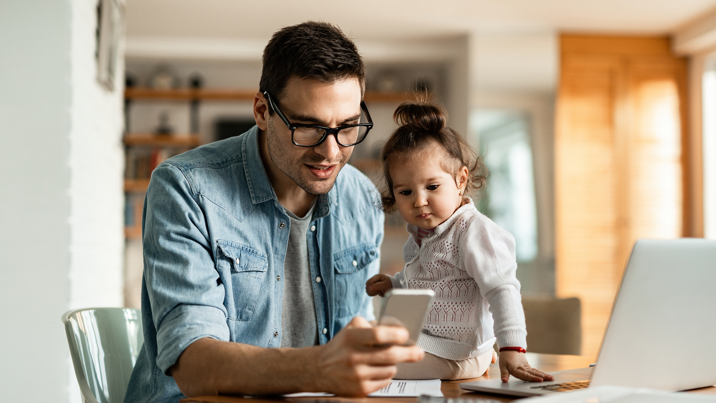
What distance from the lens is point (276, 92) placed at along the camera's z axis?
4.24ft

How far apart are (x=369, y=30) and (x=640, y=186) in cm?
267

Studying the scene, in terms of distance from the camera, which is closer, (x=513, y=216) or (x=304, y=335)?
(x=304, y=335)

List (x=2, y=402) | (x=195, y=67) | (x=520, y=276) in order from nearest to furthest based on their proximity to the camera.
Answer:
(x=2, y=402) → (x=520, y=276) → (x=195, y=67)

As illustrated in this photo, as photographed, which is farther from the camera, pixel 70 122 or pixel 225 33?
pixel 225 33

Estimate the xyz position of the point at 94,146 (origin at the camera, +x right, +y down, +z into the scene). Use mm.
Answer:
(-1301, -273, 2905)

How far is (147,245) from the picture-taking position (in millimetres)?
1162

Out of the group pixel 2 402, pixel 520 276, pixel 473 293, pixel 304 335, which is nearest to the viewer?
pixel 473 293

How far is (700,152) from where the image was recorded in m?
4.97

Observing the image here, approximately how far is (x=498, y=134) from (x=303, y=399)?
4.42 m

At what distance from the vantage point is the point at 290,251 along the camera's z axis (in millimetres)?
1424

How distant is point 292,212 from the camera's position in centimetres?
144

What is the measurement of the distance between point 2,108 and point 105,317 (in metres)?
1.32

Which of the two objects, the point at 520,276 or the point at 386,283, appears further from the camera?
the point at 520,276

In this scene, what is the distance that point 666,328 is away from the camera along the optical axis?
84 centimetres

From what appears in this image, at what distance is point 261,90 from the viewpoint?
1.37m

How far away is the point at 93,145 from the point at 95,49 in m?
0.47

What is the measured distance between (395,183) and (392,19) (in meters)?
3.74

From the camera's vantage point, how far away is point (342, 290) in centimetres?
149

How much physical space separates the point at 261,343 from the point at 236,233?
0.83 feet

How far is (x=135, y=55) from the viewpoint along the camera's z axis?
5.30 metres

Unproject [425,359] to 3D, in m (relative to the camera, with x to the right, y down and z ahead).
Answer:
(0.12, 0.29, 1.08)

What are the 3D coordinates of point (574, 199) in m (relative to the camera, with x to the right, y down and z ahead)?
(1.84, -0.02, 4.99)
